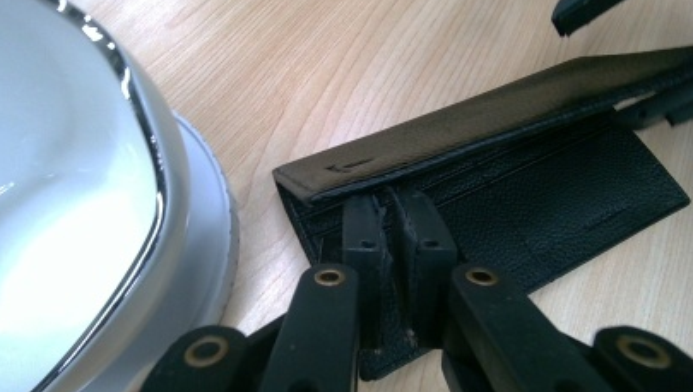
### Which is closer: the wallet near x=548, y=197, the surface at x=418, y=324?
I'd say the surface at x=418, y=324.

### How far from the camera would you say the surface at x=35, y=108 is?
Its depth is about 14.9cm.

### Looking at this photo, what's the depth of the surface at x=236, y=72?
Around 21.2cm.

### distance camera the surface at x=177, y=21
Roughly 22.4cm from the viewpoint.

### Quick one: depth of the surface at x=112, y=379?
That's 13.7cm.

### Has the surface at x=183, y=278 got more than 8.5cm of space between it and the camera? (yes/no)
Yes

